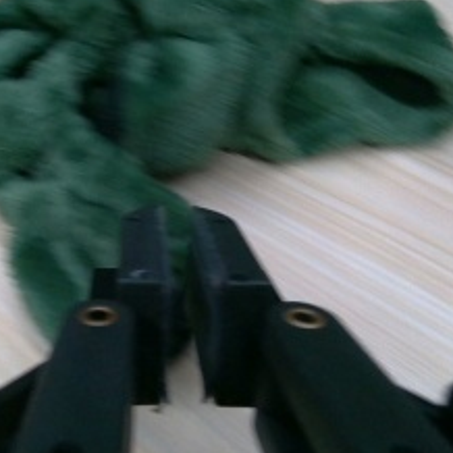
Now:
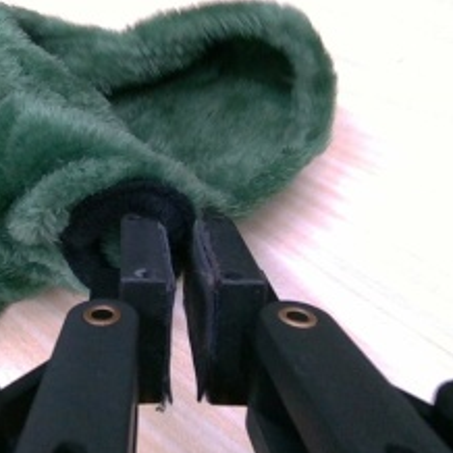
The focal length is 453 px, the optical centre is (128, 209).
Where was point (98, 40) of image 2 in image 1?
out of view
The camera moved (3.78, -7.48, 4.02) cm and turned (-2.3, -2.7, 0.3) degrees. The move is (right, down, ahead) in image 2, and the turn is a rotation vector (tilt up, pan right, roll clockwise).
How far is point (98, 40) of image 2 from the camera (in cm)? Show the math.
In image 1: out of view, so can't triangulate
Estimated depth ≈ 17.4 cm
